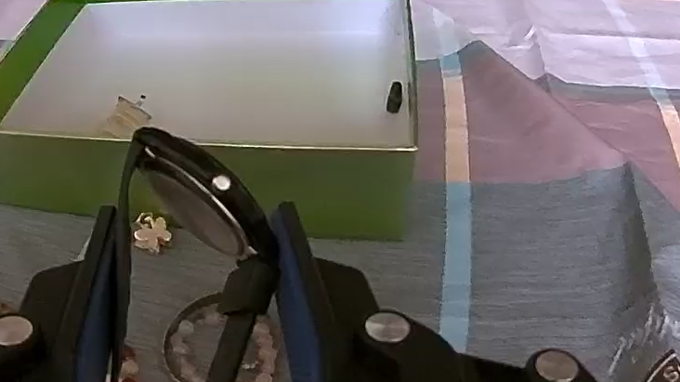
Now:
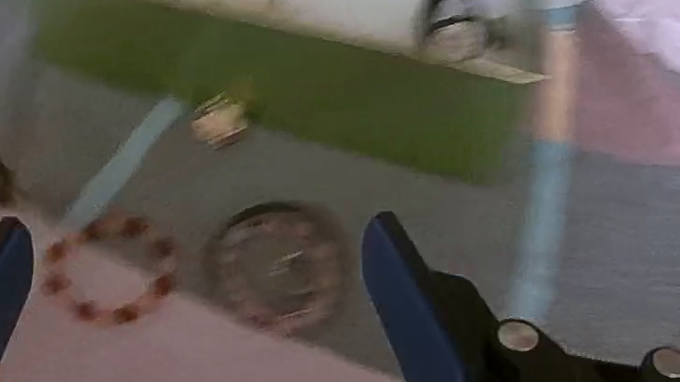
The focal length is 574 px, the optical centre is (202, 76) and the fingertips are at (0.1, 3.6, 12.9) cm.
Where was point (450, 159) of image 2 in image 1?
[359, 222]
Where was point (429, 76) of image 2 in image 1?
[328, 159]
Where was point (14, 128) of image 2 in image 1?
out of view
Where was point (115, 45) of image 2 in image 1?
[51, 177]
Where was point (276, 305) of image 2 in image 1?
out of view
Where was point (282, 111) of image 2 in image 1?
[208, 210]
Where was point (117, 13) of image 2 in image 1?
[47, 148]
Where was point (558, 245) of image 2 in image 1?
[472, 276]
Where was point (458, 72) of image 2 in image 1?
[352, 151]
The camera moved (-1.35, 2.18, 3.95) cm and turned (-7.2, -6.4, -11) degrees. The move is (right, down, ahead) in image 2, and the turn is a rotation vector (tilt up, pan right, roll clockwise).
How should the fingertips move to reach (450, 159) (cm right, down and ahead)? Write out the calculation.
Match in image 1: (359, 222)
Lens distortion: too large to triangulate
Estimated depth ≈ 25.4 cm
Right of the camera ≈ 11.8 cm
Down from the camera ≈ 3.9 cm
Offset = (right, down, depth) - fingertips = (11.8, 3.9, 25.4) - (0.1, 3.6, 12.9) = (11.7, 0.3, 12.5) cm
If I closed now, would that point be between the fingertips? no
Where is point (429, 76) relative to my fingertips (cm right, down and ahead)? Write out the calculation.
Match in image 1: (328, 159)
Lens distortion: too large to triangulate
Estimated depth ≈ 22.8 cm
Right of the camera ≈ 9.5 cm
Down from the camera ≈ 0.0 cm
Offset = (right, down, depth) - fingertips = (9.5, 0.0, 22.8) - (0.1, 3.6, 12.9) = (9.4, -3.6, 9.9) cm
If I closed now, would that point be between the fingertips? no
